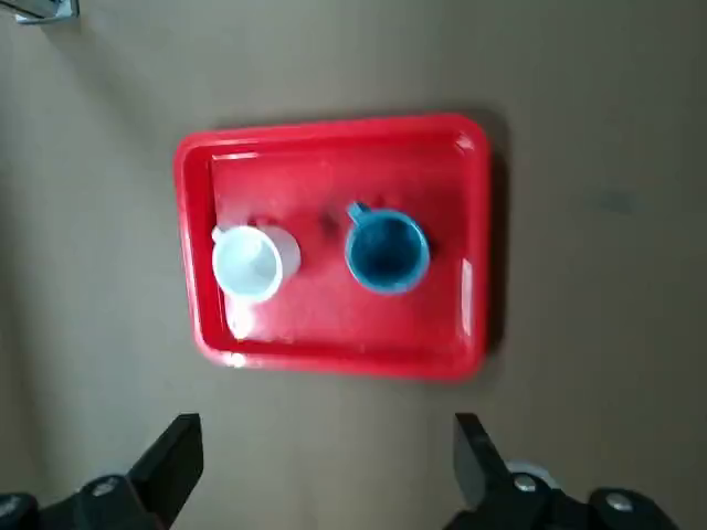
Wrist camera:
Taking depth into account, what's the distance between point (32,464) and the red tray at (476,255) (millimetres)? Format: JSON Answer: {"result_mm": 741}
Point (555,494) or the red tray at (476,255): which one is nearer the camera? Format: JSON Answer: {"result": "point (555,494)"}
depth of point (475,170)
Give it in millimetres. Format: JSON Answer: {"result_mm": 398}
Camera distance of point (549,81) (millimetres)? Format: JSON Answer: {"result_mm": 394}
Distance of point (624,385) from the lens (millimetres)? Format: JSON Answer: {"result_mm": 431}
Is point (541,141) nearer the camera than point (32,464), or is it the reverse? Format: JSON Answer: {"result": "point (541,141)"}
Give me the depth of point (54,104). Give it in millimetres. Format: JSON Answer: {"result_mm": 526}
